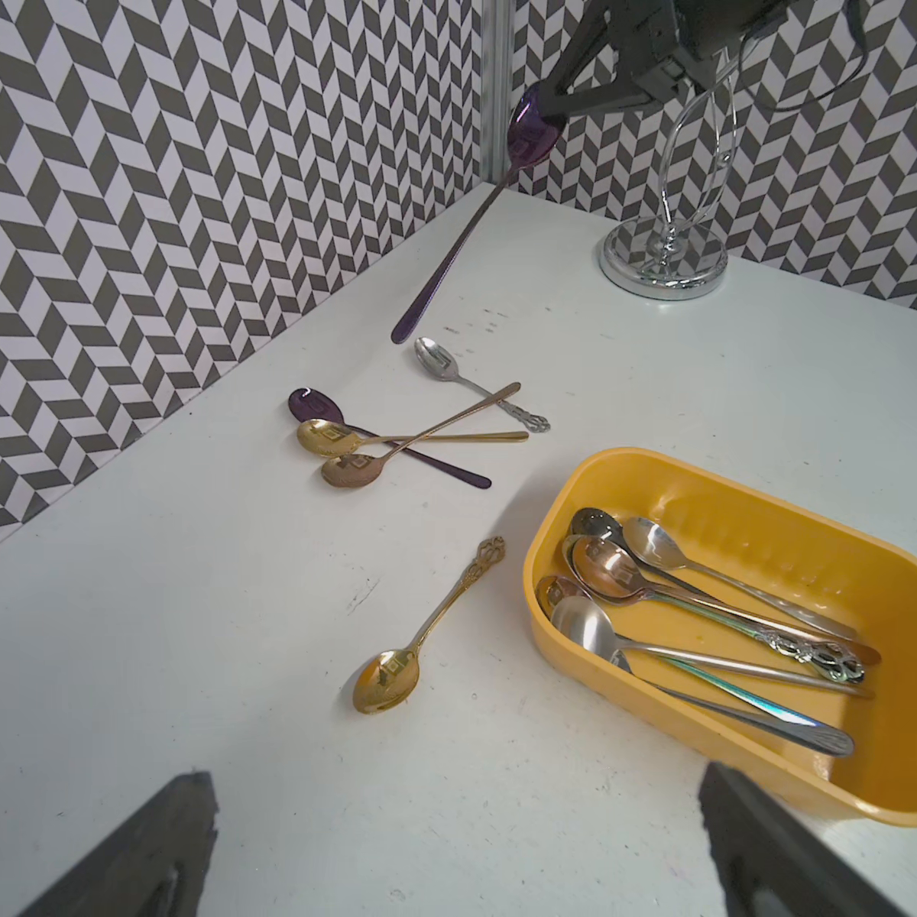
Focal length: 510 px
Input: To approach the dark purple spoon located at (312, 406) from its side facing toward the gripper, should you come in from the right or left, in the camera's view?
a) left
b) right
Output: b
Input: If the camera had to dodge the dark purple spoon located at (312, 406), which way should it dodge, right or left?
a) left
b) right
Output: b
